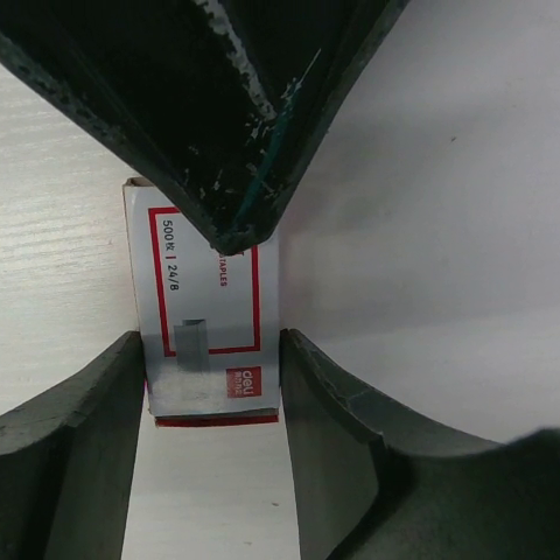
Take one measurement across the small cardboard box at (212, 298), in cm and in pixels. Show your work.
Actual size ≈ 3.7 cm
Edges: (138, 307), (276, 292)
Size in pixels = √((276 − 138)² + (307 − 292)²) = 139 px
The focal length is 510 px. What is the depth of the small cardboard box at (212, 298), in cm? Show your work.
Depth = focal length × actual size ÷ size in pixels = 510 × 3.7 ÷ 139 = 13.6 cm
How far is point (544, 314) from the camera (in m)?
0.149
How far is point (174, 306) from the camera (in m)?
0.136
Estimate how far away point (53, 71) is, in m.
0.064
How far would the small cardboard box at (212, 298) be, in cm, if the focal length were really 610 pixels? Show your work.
Depth = focal length × actual size ÷ size in pixels = 610 × 3.7 ÷ 139 = 16.2 cm
